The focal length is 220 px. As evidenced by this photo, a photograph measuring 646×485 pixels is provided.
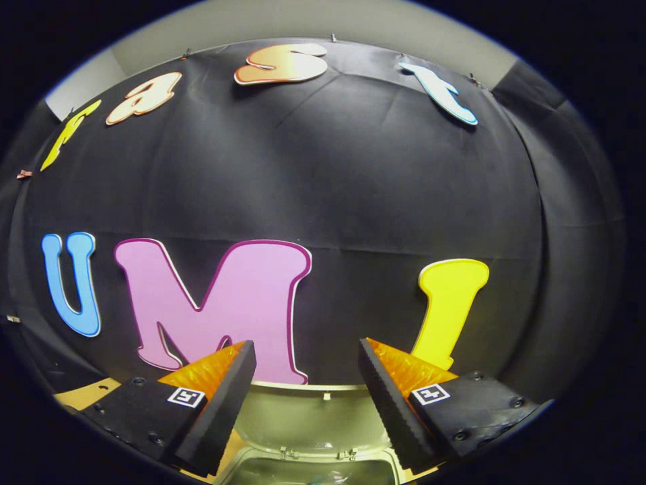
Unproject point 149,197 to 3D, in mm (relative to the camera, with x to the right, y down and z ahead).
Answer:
(-276, -87, 259)

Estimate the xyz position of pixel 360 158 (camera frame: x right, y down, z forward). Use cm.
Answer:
(5.6, -13.7, 28.8)

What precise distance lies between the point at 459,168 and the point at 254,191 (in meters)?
0.340

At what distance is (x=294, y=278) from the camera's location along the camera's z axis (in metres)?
0.277

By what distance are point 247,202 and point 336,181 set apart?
0.126 m

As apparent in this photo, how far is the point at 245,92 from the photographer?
285mm

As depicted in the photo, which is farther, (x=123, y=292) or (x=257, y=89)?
(x=257, y=89)

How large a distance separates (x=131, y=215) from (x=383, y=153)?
0.422m

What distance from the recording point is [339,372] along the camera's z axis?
11.32 inches

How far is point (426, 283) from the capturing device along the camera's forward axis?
290 mm

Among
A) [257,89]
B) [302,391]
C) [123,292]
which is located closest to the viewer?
[302,391]

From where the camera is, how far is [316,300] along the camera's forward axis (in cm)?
28.2

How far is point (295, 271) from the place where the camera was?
0.277 m

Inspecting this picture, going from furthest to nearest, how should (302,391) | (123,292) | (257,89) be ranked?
(257,89), (123,292), (302,391)

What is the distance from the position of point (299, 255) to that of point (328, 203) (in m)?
0.087

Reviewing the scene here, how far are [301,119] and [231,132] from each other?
0.111 metres

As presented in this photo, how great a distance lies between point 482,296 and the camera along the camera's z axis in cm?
30.0

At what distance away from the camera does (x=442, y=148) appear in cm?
30.0

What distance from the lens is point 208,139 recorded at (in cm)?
27.3

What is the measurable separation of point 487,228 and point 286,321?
1.232 ft

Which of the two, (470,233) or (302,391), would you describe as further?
(470,233)

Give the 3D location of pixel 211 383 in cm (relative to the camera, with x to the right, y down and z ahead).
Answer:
(-5.2, 7.8, 7.3)
